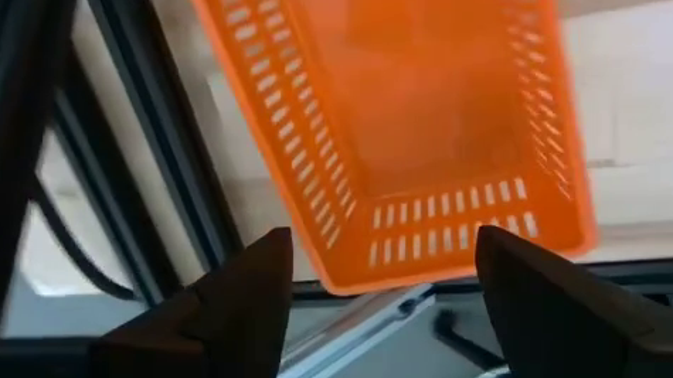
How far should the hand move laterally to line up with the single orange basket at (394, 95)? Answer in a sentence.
Centering the tool tip on the single orange basket at (394, 95) calls for a sideways translation of 1.6 centimeters to the right.
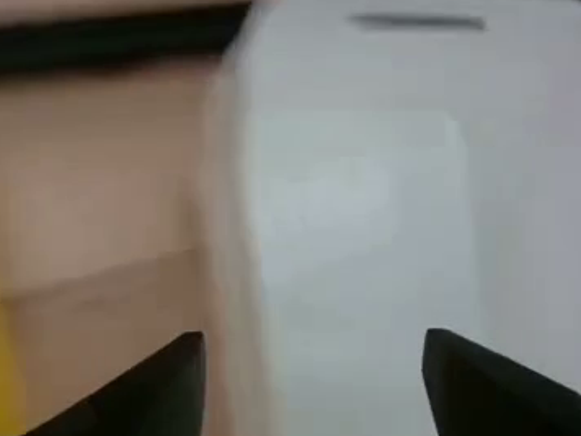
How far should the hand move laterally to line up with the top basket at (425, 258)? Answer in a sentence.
Centering the tool tip on the top basket at (425, 258) calls for a sideways translation of 7.8 centimeters to the right.
